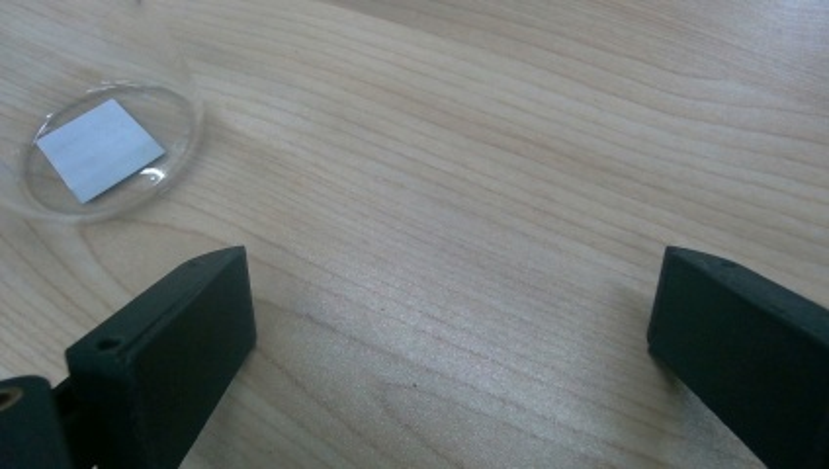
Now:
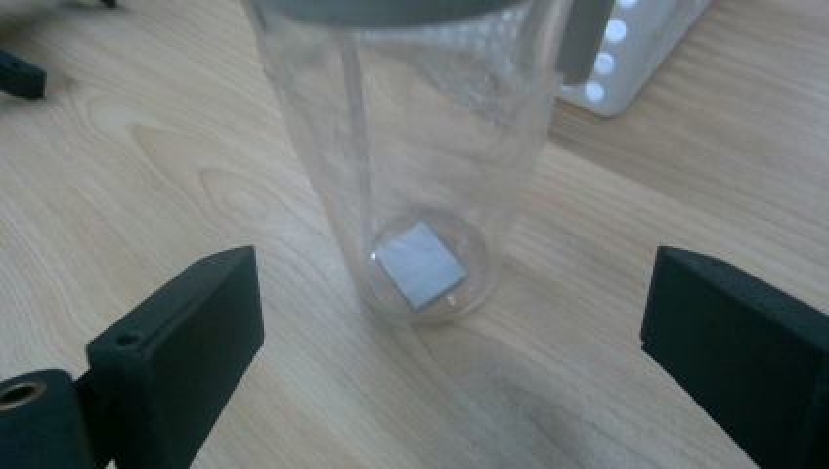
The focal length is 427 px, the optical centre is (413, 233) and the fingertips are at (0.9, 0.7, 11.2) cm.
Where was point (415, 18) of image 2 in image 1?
out of view
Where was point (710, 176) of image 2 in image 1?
[490, 11]
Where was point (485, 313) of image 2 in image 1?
[183, 200]
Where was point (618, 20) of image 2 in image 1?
out of view
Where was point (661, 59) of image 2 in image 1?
out of view
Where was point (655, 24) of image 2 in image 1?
out of view
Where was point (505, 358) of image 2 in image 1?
[202, 253]
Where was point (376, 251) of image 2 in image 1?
[39, 139]
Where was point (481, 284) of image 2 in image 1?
[183, 163]
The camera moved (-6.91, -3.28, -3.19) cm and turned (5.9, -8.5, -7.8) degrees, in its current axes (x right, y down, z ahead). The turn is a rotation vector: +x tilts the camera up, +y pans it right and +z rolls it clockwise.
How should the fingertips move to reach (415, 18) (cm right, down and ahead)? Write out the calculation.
In image 1: out of view, so can't triangulate
Depth by eye ~ 11.2 cm
Right of the camera = (x - centre x) * depth / focal length = (415 - 413) * 11.2 / 427 = 0.1 cm
Down from the camera = (y - centre y) * depth / focal length = (18 - 233) * 11.2 / 427 = -5.6 cm
Offset = (right, down, depth) - fingertips = (0.1, -5.6, 11.2) - (0.9, 0.7, 11.2) = (-0.8, -6.3, 0.0) cm
Would the fingertips close on that exact spot? no
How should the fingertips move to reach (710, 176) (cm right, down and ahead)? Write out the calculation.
In image 1: (490, 11)
Lens distortion: small
With the camera's turn undone = (490, 11) rotated by (-5.9, 8.5, 7.8) degrees = (579, 73)
Parallax in x = 579 - 710 = -131 px
Pixels from centre = 579 - 413 = 166 px
Depth = (focal length * move right - pixels from centre * move ahead) / parallax = (427 * (-6.91) - 166 * (-3.19)) / (-131) = (-2950.57 - (-529.54)) / (-131) = -2421.03 / (-131) = 18.5 cm
Right of the camera = (x - centre x) * depth / focal length = (710 - 413) * 18.5 / 427 = 12.9 cm
Down from the camera = (y - centre y) * depth / focal length = (176 - 233) * 18.5 / 427 = -2.5 cm
Offset = (right, down, depth) - fingertips = (12.9, -2.5, 18.5) - (0.9, 0.7, 11.2) = (12.0, -3.2, 7.3) cm
Would the fingertips close on that exact spot? no
